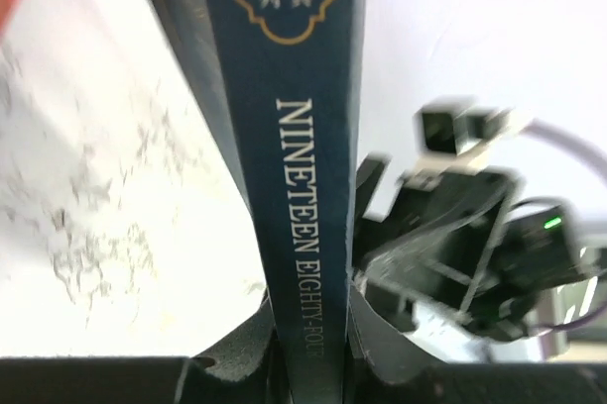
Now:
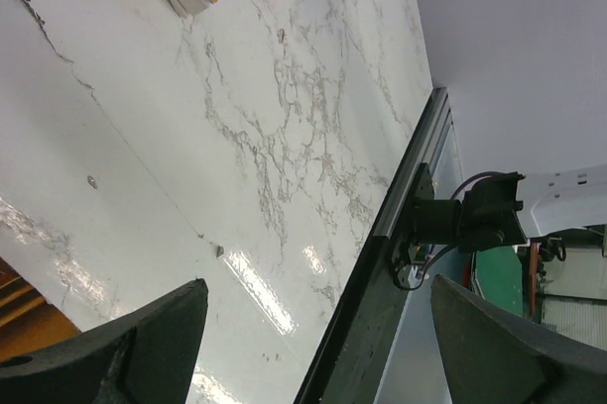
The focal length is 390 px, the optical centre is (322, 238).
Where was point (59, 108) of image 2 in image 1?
out of view
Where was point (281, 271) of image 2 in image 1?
out of view
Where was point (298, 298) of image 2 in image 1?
out of view
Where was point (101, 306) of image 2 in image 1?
out of view
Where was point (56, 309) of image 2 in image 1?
out of view
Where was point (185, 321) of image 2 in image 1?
on the gripper
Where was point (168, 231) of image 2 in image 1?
out of view
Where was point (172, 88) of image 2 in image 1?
out of view
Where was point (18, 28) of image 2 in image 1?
out of view
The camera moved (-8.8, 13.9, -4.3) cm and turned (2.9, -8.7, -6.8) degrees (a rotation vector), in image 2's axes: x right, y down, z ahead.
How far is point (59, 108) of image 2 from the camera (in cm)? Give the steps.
Same point in image 1: out of view, so can't triangulate
Estimated depth ≈ 16.6 cm
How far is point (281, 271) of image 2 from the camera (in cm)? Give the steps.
Same point in image 1: out of view, so can't triangulate
Estimated depth ≈ 30.6 cm
